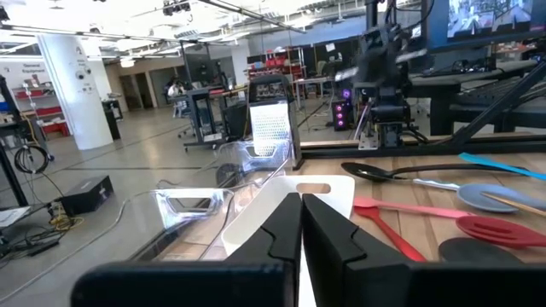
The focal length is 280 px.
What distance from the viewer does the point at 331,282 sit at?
0.224 ft

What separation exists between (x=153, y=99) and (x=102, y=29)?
4.171 feet

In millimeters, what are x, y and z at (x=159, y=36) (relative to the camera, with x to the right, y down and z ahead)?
(-1914, -1991, 4551)

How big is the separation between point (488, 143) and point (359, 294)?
58.8 cm

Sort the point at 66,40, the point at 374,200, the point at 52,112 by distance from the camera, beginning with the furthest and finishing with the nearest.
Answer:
the point at 52,112 → the point at 66,40 → the point at 374,200

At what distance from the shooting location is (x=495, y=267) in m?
0.035

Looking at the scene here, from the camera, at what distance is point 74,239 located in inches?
80.15

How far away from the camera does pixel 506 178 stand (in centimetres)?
39.3

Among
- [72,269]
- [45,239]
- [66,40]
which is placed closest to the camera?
[72,269]

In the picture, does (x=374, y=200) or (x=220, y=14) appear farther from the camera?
(x=220, y=14)

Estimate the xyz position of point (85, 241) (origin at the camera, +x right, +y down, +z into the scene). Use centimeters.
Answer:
(-137.2, 61.9, 197.9)

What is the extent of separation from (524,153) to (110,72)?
5605 millimetres

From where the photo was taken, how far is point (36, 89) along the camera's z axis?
418.1 cm

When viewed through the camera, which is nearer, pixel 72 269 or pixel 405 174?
pixel 405 174

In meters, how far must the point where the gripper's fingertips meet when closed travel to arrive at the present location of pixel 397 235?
0.262

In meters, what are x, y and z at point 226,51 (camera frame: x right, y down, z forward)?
(-0.828, -1.773, 4.670)

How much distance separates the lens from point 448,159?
0.473 metres

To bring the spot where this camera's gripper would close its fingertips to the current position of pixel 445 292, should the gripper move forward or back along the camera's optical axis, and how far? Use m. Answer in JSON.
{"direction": "back", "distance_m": 0.074}

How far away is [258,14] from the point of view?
4399 mm

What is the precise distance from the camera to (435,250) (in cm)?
29.8

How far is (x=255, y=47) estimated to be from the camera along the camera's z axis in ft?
15.241

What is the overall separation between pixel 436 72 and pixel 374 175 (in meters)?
0.654

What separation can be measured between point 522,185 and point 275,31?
4689 millimetres

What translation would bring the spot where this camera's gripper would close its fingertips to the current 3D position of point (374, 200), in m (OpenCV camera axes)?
(0.131, 0.045, 0.286)

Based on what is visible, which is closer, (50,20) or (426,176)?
(426,176)

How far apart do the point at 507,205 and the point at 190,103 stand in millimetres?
3455

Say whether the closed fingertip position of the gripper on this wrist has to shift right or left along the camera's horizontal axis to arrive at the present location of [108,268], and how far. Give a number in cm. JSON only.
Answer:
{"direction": "left", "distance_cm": 3.1}
